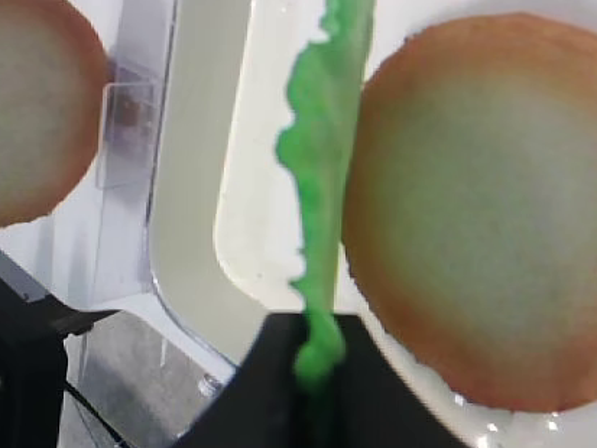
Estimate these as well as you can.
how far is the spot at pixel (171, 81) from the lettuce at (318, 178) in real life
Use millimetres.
about 130 mm
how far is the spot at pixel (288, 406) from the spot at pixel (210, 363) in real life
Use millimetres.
about 203 mm
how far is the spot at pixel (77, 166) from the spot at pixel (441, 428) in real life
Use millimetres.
about 228 mm
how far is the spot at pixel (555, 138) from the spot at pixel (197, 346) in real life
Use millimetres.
about 176 mm
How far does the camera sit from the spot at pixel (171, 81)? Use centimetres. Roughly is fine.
about 23 cm
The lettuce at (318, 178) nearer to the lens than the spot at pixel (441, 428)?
no
